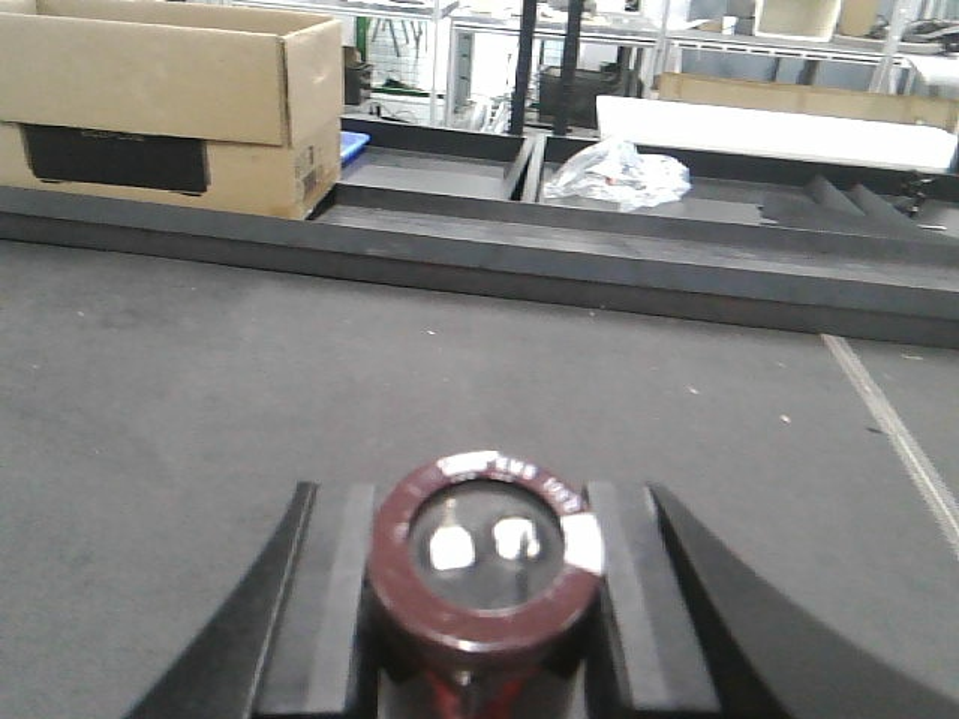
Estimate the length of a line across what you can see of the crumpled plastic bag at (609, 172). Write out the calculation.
True size ≈ 26.5 cm
Opposite edges: (562, 165), (689, 185)
Size in the image = √((689 − 562)² + (185 − 165)²) = 129 px
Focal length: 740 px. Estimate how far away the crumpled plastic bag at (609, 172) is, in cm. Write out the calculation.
Depth = focal length × true size ÷ size in the image = 740 × 26.5 ÷ 129 = 152.0 cm
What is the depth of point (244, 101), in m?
0.879
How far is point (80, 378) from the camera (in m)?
0.738
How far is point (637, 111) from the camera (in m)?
2.152
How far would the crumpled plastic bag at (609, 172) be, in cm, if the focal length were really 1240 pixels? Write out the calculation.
Depth = focal length × true size ÷ size in the image = 1240 × 26.5 ÷ 129 = 254.7 cm
